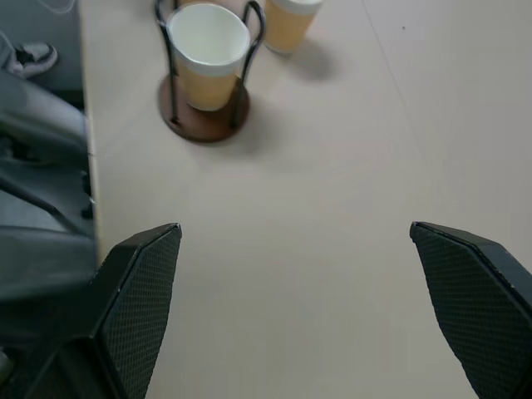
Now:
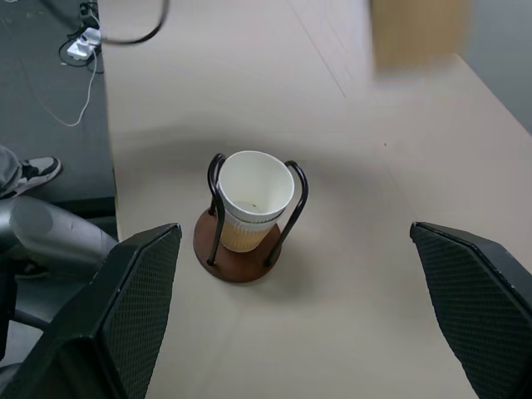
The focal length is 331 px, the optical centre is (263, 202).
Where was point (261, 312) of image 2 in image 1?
[222, 171]
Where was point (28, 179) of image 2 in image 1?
[24, 66]
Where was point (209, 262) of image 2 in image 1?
[172, 119]
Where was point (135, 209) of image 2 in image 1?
[98, 64]
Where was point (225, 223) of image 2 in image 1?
[182, 71]
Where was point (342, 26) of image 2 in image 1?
out of view
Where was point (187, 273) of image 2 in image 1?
[150, 129]
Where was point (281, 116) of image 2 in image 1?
out of view
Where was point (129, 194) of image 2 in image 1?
[92, 48]
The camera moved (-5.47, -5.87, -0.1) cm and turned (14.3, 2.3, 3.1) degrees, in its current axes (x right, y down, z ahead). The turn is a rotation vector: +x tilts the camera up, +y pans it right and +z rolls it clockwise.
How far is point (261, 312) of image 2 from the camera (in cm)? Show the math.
Same point in image 1: (222, 171)
Lens distortion: small
Corrected for the turn = (222, 171) rotated by (-14.3, -2.3, -3.1) degrees = (209, 257)
Parallax in y = 257 − 312 = -55 px
Pixels from centre = 257 − 202 = 55 px
Depth = (focal length × move down − pixels from centre × move ahead) ÷ parallax = (331 × (-5.87) − 55 × (-0.1)) ÷ (-55) = (-1942.97 − (-5.5)) ÷ (-55) = -1937.47 ÷ (-55) = 35.2 cm
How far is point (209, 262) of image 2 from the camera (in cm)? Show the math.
Same point in image 1: (172, 119)
Lens distortion: small
Corrected for the turn = (172, 119) rotated by (-14.3, -2.3, -3.1) degrees = (158, 208)
Parallax in y = 208 − 262 = -54 px
Pixels from centre = 208 − 202 = 6 px
Depth = (focal length × move down − pixels from centre × move ahead) ÷ parallax = (331 × (-5.87) − 6 × (-0.1)) ÷ (-54) = (-1942.97 − (-0.6)) ÷ (-54) = -1942.37 ÷ (-54) = 36.0 cm
